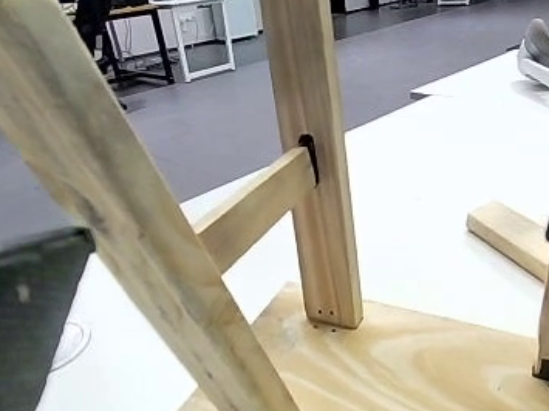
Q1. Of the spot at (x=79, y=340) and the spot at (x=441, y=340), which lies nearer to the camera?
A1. the spot at (x=441, y=340)

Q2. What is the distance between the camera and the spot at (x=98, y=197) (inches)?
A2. about 5.6 inches

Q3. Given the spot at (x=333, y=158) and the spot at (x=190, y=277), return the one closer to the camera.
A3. the spot at (x=190, y=277)

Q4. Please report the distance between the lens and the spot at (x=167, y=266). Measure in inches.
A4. about 6.2 inches

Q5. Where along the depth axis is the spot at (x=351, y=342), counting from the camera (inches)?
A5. about 10.9 inches

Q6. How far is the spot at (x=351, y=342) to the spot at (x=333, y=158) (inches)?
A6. about 4.4 inches

